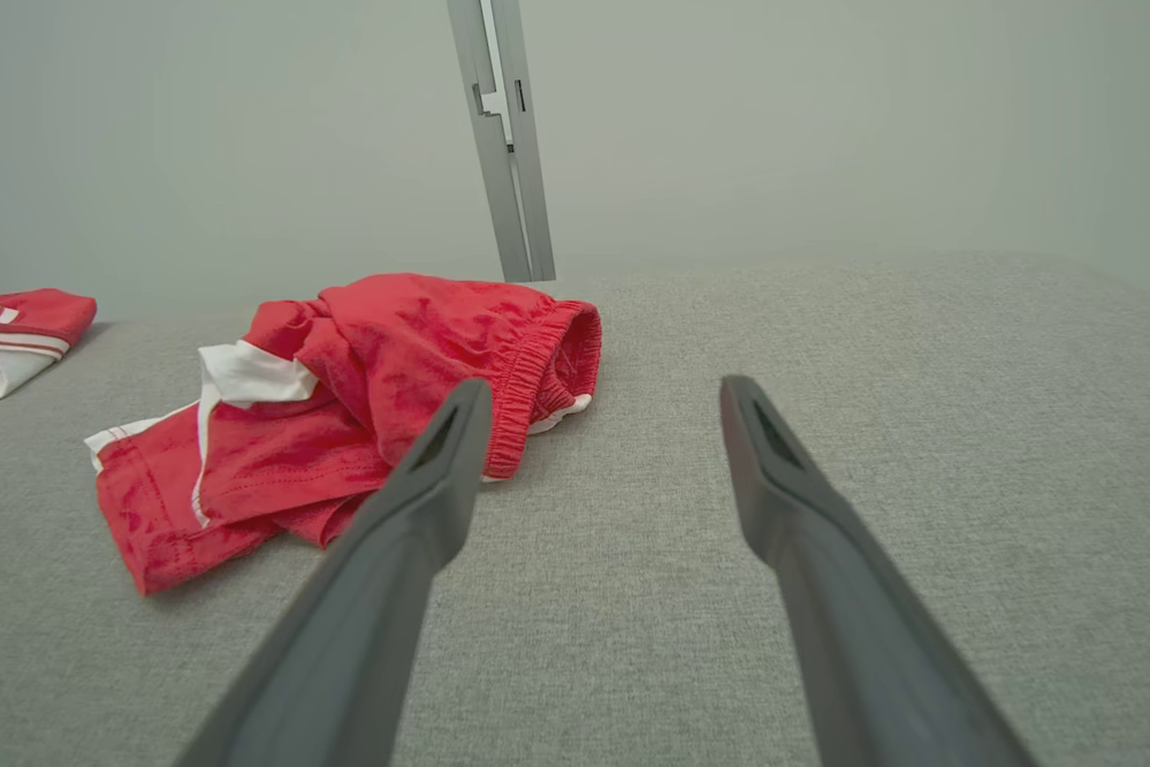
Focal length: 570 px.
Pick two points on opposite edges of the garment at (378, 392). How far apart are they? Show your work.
Real span ≈ 28.0 cm
Opposite edges: (98, 497), (596, 311)
Span in pixels = √((596 - 98)² + (497 - 311)²) = 532 px
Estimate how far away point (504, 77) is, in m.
0.686
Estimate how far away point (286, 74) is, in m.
0.697
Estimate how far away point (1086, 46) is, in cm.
62.9
